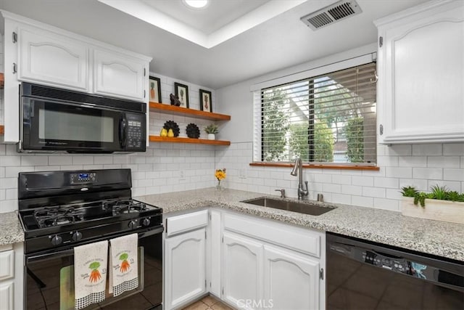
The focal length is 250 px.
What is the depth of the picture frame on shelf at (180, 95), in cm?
269.3
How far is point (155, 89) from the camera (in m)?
2.439
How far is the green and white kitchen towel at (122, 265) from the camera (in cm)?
154.5
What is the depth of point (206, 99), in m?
2.960
